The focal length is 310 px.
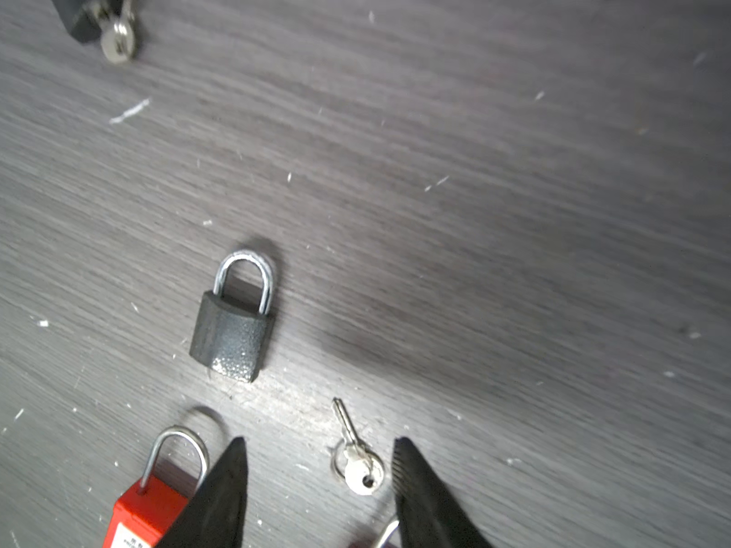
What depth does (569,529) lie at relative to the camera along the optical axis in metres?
0.130

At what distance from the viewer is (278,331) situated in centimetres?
13.3

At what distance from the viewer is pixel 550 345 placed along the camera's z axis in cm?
12.4

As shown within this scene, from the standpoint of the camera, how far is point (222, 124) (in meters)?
0.127

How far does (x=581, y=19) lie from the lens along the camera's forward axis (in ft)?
0.375

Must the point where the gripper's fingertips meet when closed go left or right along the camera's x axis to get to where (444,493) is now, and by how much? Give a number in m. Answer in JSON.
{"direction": "right", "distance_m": 0.032}

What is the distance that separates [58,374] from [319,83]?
0.638 feet

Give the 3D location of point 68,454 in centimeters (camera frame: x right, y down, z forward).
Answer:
(-16.7, 9.6, 15.0)

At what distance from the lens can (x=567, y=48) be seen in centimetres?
11.5

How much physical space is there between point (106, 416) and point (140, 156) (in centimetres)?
12.8

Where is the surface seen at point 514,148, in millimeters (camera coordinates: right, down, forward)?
(52, -42, 119)

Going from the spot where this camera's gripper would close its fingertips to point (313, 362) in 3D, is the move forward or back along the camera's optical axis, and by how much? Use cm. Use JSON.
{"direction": "forward", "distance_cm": 4.0}

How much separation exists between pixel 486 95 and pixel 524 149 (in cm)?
2.3

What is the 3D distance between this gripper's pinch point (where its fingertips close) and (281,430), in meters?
0.053

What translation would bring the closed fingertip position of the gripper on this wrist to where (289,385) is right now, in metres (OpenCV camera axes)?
(-0.020, -0.004, 0.042)

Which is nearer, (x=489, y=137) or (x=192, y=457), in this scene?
(x=489, y=137)

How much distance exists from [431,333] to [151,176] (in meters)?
0.141

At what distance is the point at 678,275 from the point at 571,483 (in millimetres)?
79

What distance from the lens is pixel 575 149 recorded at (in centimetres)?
11.8

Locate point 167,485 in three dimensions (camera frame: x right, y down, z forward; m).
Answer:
(-0.102, 0.103, 0.145)

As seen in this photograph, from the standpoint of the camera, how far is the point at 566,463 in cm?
12.8

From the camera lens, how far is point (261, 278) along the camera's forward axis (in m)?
0.131

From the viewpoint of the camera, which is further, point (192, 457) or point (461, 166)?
point (192, 457)

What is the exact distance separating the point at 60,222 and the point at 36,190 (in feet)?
0.071
